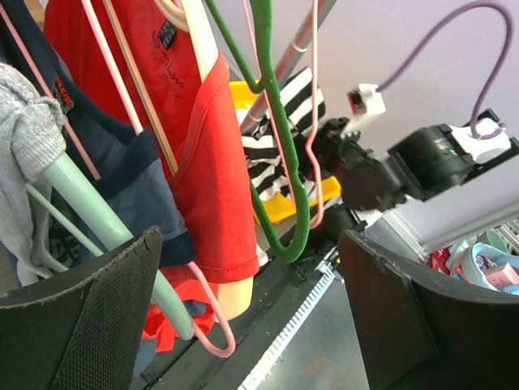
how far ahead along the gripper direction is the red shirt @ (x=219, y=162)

40 mm

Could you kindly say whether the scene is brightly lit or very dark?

The scene is brightly lit, so the colours are easy to see.

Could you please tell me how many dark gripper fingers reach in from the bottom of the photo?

Two dark gripper fingers reach in from the bottom.

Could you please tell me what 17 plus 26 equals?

17 plus 26 equals 43.

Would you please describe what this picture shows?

Colourful hangers and clothes, including a red garment and a dark blue one, hang in front of a robotic device with a purple cable, while two dark gripper fingers reach in from below.

